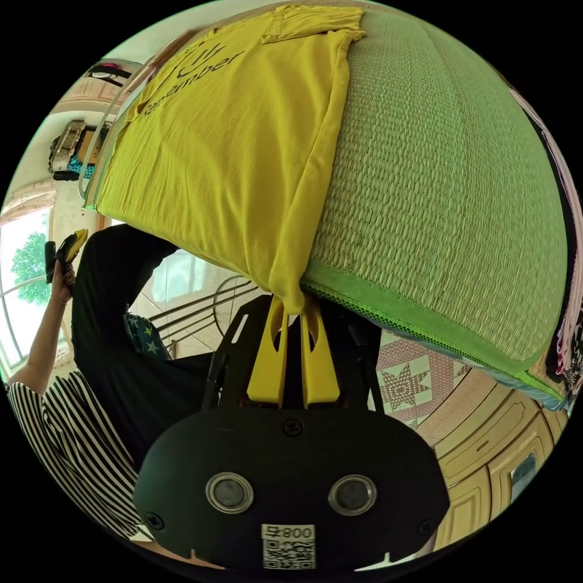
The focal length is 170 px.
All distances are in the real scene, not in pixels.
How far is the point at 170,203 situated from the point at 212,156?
0.086 m

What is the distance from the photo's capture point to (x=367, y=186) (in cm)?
10.7

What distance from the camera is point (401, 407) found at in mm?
863

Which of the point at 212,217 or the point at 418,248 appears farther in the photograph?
the point at 212,217

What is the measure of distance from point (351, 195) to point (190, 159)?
0.185m

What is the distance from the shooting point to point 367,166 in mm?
103

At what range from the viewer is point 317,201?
111mm

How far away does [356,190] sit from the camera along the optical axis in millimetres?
110

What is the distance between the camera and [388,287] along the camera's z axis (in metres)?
0.115

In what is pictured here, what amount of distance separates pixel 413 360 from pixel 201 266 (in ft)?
4.915

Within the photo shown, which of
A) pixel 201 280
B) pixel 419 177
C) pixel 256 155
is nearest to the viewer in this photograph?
pixel 419 177

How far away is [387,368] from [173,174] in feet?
3.706

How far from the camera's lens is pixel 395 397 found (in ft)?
2.829

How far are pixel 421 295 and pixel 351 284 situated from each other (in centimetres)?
5.6

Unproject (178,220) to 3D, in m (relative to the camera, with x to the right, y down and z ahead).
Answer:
(-0.139, -0.090, 0.165)

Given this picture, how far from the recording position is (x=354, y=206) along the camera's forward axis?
113 mm

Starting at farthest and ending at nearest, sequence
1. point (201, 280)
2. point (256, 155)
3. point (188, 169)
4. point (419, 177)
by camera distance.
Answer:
point (201, 280) > point (188, 169) > point (256, 155) > point (419, 177)

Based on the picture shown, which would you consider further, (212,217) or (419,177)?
(212,217)

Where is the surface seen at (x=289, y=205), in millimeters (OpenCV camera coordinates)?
(-4, -66, 115)

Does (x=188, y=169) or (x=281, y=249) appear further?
(x=188, y=169)

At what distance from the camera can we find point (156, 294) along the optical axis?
4.647 feet

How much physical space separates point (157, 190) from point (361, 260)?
28.7 cm

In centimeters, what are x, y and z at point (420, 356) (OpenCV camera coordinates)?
(70.3, 33.7, 76.3)
